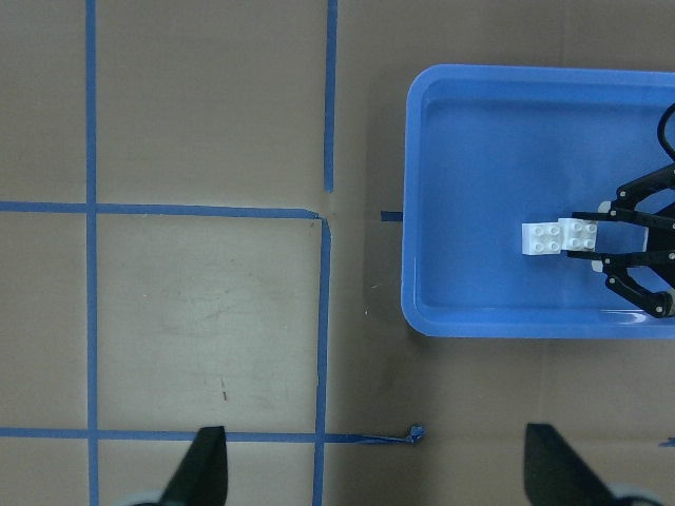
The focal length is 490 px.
| Wrist camera up/down from the gripper axis toward the tray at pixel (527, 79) | Up. |
| gripper advance to level with the tray | 0.336 m. |
